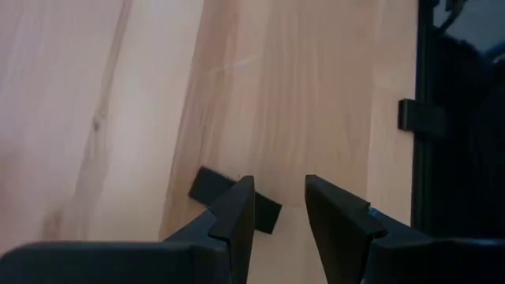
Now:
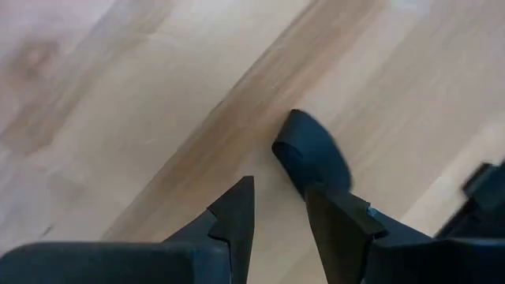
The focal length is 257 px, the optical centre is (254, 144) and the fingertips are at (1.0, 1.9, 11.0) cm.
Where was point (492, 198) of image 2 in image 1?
[432, 124]
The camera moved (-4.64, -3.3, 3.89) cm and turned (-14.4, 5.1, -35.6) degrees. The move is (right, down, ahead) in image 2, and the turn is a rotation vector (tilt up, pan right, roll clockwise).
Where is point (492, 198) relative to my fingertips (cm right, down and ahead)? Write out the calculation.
Match in image 1: (432, 124)
Lens distortion: small
Without the rotation = (432, 124) rotated by (14.4, -5.1, 35.6) degrees = (400, 161)
Disparity in x = 400 - 492 = -92 px
Pixels from centre = 400 - 254 = 146 px
Depth = (focal length × move right - pixels from centre × move ahead) / disparity = (257 × (-4.64) - 146 × 3.89) / (-92) = (-1192.48 - 567.94) / (-92) = -1760.42 / (-92) = 19.1 cm
Right of the camera ≈ 18.0 cm
Down from the camera ≈ 4.1 cm
From the fingertips = (right, down, depth) - fingertips = (18.0, 4.1, 19.1) - (1.0, 1.9, 11.0) = (17.0, 2.2, 8.1) cm
Between the fingers? no
